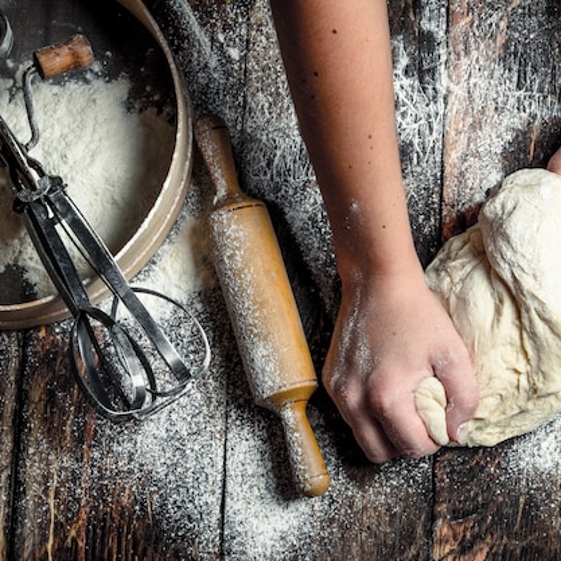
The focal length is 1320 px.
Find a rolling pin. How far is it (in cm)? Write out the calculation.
Location: (263, 307)
Opposite edges: (209, 116), (316, 495)
Span in pixels = sqrt((316 - 209)**2 + (495 - 116)**2) = 394 px
Physical span ~ 20.7 cm
Depth = focal length * physical span / span in pixels = 1320 * 20.7 / 394 = 69.4 cm
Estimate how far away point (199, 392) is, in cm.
72.1
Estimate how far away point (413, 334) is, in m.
0.663
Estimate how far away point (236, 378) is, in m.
0.723
